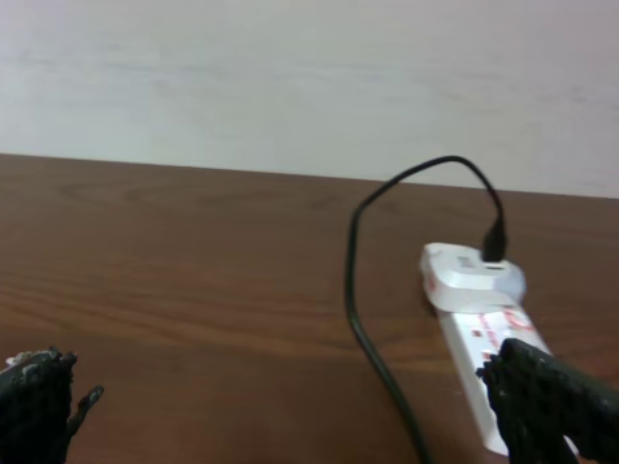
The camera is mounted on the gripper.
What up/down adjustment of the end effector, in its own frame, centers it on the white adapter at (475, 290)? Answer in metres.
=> 0.106m down
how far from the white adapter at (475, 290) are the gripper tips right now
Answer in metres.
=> 0.281m
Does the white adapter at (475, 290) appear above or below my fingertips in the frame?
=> above
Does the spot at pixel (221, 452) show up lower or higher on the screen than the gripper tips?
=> lower
